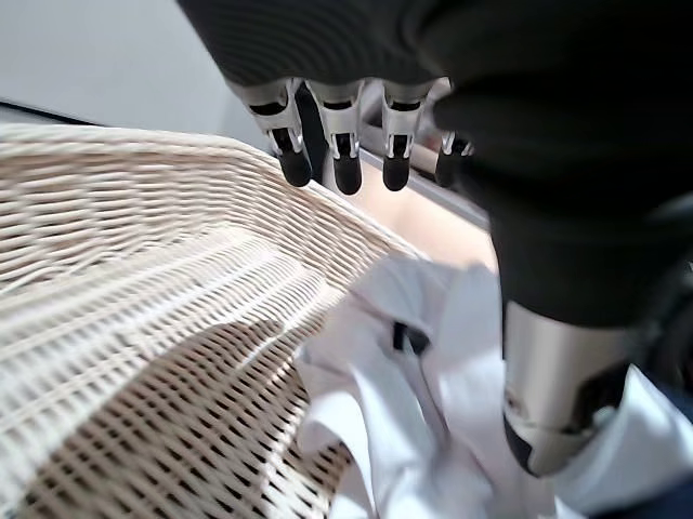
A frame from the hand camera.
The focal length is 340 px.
How far would I have to move to get from pixel (126, 466) to pixel (612, 404) in a straight line?
1: 14.6 cm
2: 27.3 cm
1: 14.6 cm
Camera-to-pixel (134, 470) range?
1: 11.9 cm
2: 8.2 cm
1: 11.9 cm
Guess how far pixel (528, 493) is from the lens.
1: 3.7 cm
2: 12.9 cm
3: 8.5 cm
4: 5.6 cm
2: 12.9 cm
Estimate depth: pixel (37, 199).
1: 32.4 cm
2: 14.6 cm
3: 21.8 cm
2: 14.6 cm
So which is further, pixel (612, 404) or pixel (112, 412)?
1: pixel (612, 404)
2: pixel (112, 412)
2: pixel (112, 412)
distance from camera to pixel (126, 466)?
1: 11.8 cm
2: 22.2 cm
1: 11.8 cm
